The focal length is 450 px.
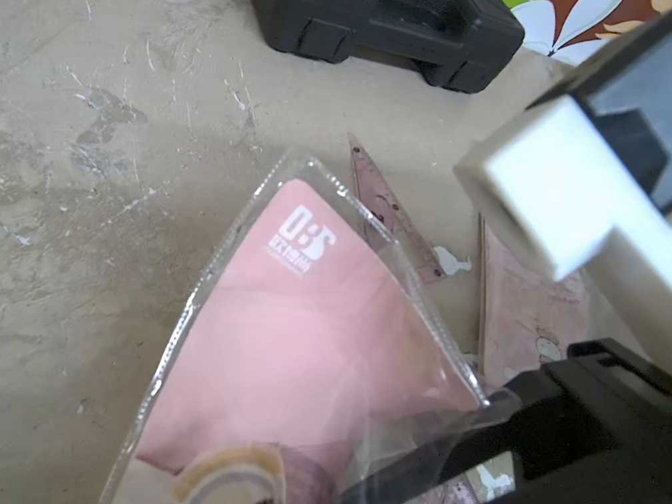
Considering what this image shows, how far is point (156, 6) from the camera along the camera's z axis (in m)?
0.304

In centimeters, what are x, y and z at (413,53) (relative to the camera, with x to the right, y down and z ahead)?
(5.9, -15.0, 38.3)

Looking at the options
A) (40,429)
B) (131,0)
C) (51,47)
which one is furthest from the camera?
(131,0)

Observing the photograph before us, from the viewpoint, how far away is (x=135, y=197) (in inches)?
8.41

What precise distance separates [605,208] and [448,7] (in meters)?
0.359

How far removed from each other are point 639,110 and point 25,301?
0.197 meters

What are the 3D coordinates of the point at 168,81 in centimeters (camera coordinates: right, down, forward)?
(-10.4, -9.7, 26.9)

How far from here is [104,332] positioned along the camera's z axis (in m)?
0.172

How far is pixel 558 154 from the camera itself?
0.310ft

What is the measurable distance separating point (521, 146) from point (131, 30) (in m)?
0.271

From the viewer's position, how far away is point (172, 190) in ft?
0.743

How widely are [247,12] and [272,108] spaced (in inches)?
3.99

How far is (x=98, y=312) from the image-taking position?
0.175m

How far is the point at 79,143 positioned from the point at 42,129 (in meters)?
0.018

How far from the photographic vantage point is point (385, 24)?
0.352 metres

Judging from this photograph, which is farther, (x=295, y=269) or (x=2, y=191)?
(x=2, y=191)

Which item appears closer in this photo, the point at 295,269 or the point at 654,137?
the point at 654,137

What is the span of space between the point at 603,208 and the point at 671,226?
13 mm

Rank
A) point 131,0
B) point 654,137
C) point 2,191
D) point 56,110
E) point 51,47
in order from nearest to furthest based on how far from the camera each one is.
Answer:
point 654,137
point 2,191
point 56,110
point 51,47
point 131,0

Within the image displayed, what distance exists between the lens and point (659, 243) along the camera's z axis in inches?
3.70

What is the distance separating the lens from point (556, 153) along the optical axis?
0.311 ft

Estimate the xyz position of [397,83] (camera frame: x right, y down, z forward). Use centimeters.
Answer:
(4.9, -13.5, 40.3)

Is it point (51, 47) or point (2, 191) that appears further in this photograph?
point (51, 47)
